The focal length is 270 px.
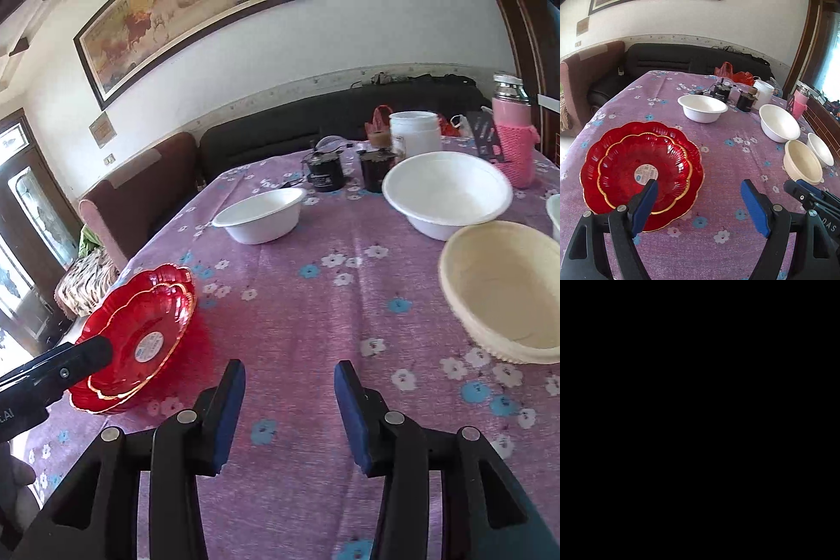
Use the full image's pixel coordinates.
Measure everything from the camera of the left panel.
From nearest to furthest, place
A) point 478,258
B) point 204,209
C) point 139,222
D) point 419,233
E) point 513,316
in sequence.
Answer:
point 513,316
point 478,258
point 419,233
point 204,209
point 139,222

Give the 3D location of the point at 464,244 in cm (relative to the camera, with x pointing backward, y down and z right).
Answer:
(-18.6, -3.3, 15.9)

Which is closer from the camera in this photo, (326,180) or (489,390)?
(489,390)

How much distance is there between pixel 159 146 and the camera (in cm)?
146.4

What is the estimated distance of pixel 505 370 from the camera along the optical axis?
0.439 feet

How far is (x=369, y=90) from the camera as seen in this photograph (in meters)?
1.11

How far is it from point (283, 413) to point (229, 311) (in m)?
0.14

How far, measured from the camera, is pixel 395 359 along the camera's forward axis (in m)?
0.18

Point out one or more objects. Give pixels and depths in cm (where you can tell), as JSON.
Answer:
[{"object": "pink flask", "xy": [511, 133]}, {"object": "white tub", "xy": [414, 129], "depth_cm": 31.5}, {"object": "plates", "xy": [141, 336], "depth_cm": 29.3}, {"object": "cream bowl", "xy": [516, 293]}]

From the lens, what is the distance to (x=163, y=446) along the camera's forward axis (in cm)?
5.8

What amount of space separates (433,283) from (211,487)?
0.26 meters

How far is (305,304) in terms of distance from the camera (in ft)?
0.83

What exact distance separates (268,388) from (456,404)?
0.14 meters

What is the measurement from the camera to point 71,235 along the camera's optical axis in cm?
250.1

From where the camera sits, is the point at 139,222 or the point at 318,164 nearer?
the point at 318,164

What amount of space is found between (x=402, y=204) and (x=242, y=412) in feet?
0.87

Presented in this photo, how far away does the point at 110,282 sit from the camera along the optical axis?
1.46m

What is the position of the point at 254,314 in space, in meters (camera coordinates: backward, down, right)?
(-0.266, 0.035, -0.025)
